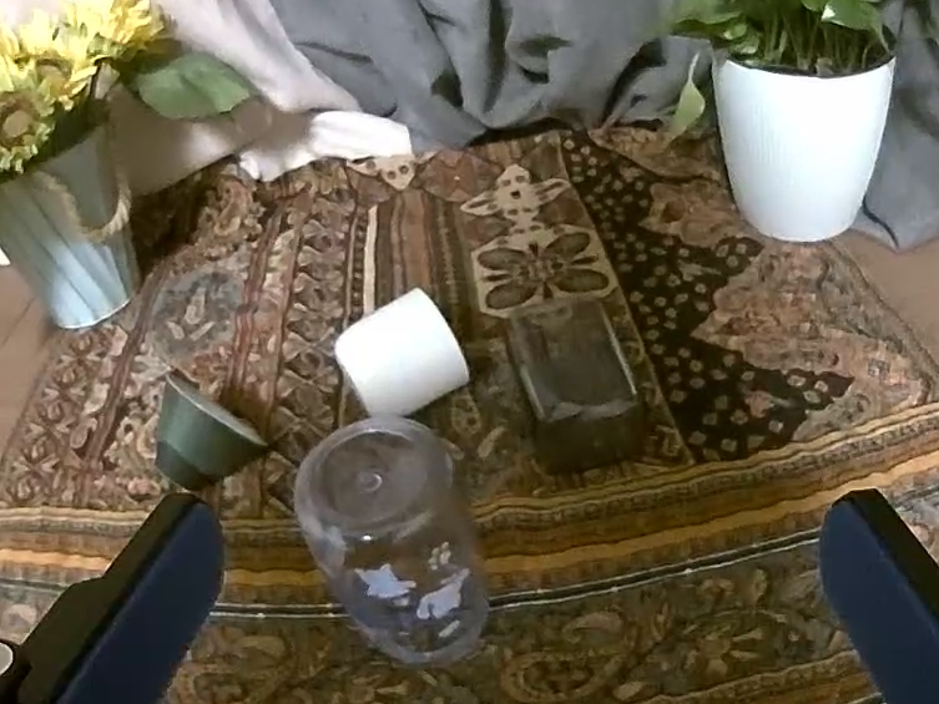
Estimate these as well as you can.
Input: Cropping away the half of the image without the dark green cup at [203, 428], which half would be kept, left or right?
Output: Left
Input: If you read the photo like a line of Hebrew text, does the white pot at [799, 151] come before or after the middle?
Output: Before
Input: To find the white pot at [799, 151] in a copy of this photo rotated 180 degrees, should you look on the left or right?
Output: Left
Input: If the white cup at [399, 365] drifted to the right in the image and the dark green cup at [203, 428] didn't move, would the two get closer horizontally?
Output: No
Input: If this photo were rotated 180 degrees, would the patterned cloth at [634, 687] end up right of centre?
Output: No
